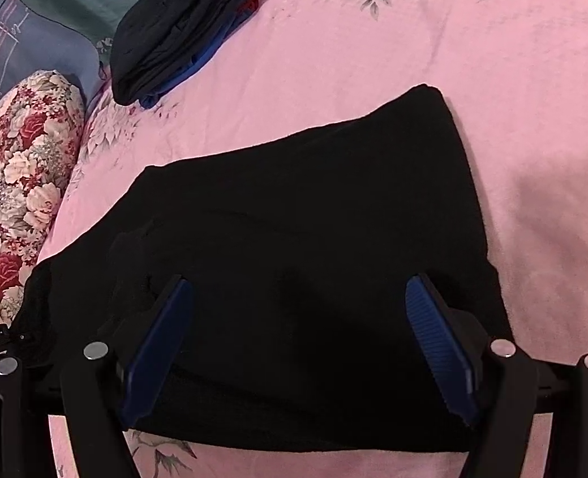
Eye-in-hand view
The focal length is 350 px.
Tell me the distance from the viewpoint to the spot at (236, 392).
16.2 cm
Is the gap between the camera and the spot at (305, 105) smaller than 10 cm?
no
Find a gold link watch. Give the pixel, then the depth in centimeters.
not in view
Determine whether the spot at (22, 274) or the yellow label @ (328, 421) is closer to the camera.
can't see any yellow label
